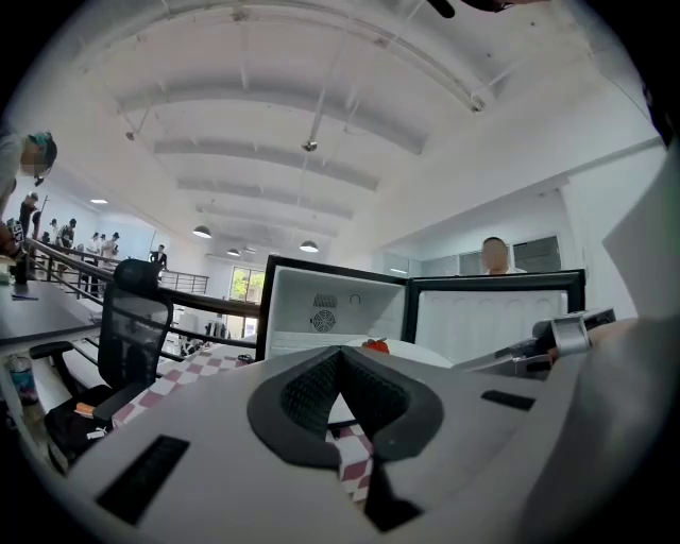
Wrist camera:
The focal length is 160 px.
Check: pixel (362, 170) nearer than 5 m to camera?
Yes

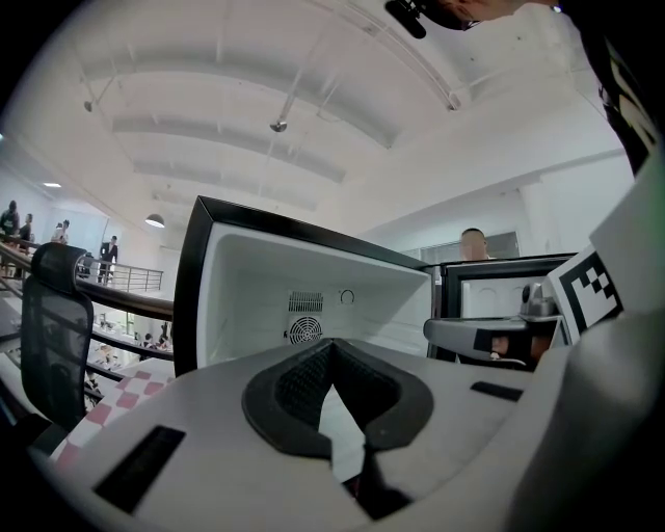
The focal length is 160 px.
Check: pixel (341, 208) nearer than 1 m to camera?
No

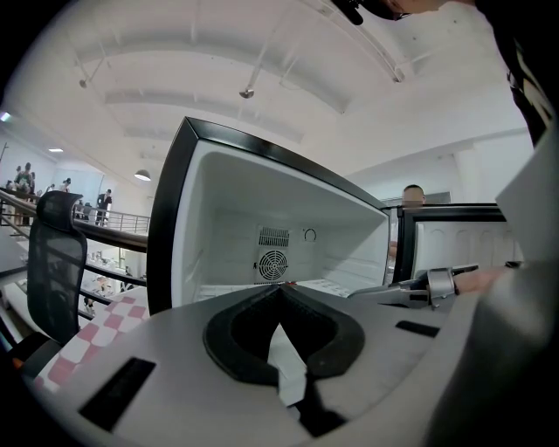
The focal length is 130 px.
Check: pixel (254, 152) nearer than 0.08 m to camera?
No

